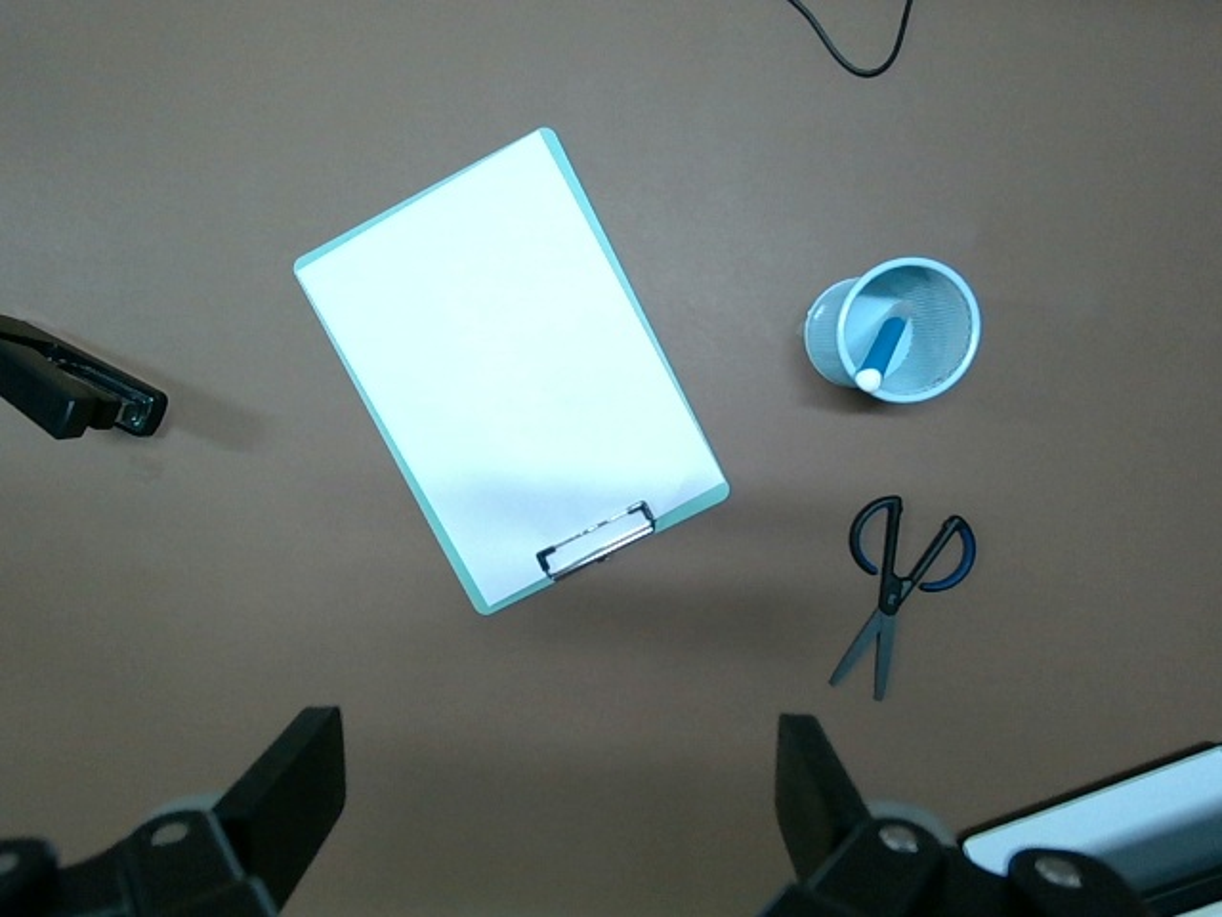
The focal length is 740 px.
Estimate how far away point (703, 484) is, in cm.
56.9
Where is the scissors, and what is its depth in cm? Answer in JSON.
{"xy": [892, 587], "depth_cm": 57.2}
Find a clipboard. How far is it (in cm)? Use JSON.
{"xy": [485, 323], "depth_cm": 55.9}
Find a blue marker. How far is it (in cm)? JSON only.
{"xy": [884, 344], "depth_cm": 47.9}
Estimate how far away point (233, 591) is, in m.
0.59
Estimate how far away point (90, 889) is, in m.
0.10
